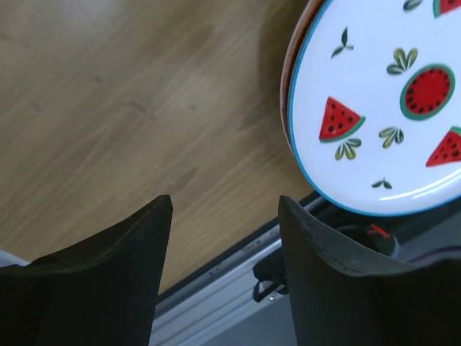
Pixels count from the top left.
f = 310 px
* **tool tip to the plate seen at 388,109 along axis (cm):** 9
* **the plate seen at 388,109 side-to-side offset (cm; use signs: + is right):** +12
